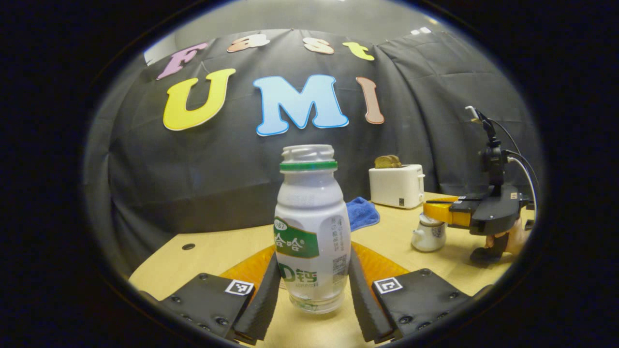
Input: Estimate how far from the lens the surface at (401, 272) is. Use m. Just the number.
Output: 0.068
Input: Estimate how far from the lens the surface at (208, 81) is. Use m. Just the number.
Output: 0.436
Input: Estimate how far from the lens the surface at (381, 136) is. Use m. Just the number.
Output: 0.694
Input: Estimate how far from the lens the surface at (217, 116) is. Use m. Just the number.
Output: 0.460
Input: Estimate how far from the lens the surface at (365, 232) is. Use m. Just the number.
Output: 0.376
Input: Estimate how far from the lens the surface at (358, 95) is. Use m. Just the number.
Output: 0.651
